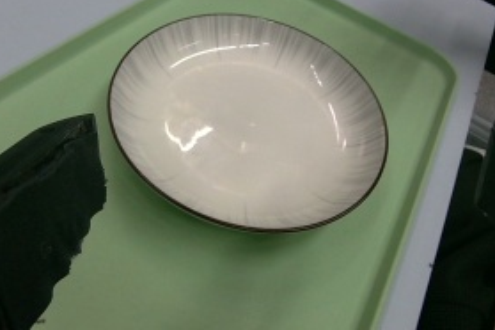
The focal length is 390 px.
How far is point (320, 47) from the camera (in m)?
0.299
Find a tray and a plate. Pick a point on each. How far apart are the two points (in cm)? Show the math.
Tray: at (171, 272), depth ≈ 20.3 cm
Plate: at (249, 125), depth ≈ 26.7 cm
Difference in the image plane ≈ 8.7 cm
Depth difference = 26.7 − 20.3 = 6.4 cm
Straight-line distance = √(difference in the image plane² + depth difference²) = √(8.7² + 6.4²) = 10.8 cm
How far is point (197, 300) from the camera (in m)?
0.197
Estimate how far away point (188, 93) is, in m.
0.272
